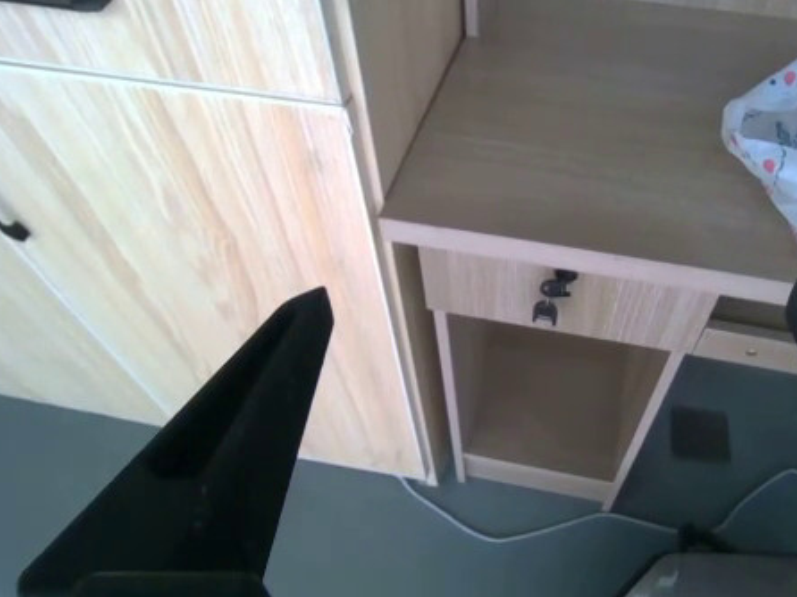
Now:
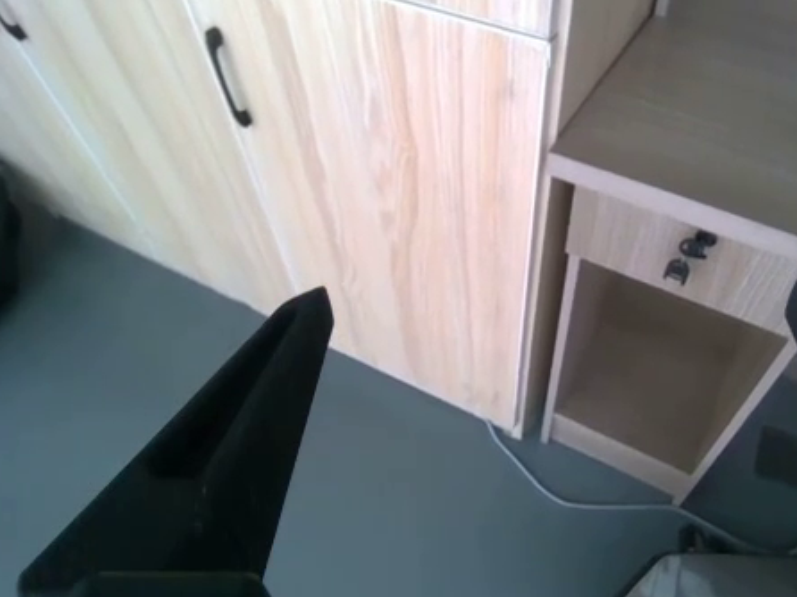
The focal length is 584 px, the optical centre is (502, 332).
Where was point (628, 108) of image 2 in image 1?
[456, 148]
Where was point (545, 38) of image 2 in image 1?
[339, 103]
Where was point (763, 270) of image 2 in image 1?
[630, 297]
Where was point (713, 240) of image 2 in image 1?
[573, 276]
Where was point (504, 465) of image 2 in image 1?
[427, 517]
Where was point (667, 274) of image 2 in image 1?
[536, 316]
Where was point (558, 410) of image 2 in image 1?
[467, 450]
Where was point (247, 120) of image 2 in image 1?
[23, 233]
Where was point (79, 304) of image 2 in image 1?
out of view
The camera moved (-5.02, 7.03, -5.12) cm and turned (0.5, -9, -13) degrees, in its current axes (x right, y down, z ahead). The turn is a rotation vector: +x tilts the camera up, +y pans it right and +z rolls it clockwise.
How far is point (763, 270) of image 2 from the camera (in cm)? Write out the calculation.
Match in image 1: (630, 297)
Lens distortion: small
With the camera's turn undone = (630, 297) rotated by (-0.5, 9, 13) degrees = (734, 342)
Shift in y = 342 − 270 = 72 px
Pixels from centre = 342 − 332 = 10 px
Depth = (focal length × move down − pixels from centre × move ahead) ÷ shift = (584 × 7.03 − 10 × (-5.12)) ÷ 72 = (4105.52 − (-51.2)) ÷ 72 = 4156.72 ÷ 72 = 57.7 cm
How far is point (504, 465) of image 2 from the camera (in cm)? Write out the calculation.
Match in image 1: (427, 517)
Lens distortion: small
With the camera's turn undone = (427, 517) rotated by (-0.5, 9, 13) degrees = (479, 509)
Shift in y = 509 − 465 = 44 px
Pixels from centre = 509 − 332 = 177 px
Depth = (focal length × move down − pixels from centre × move ahead) ÷ shift = (584 × 7.03 − 177 × (-5.12)) ÷ 44 = (4105.52 − (-906.24)) ÷ 44 = 5011.76 ÷ 44 = 113.9 cm
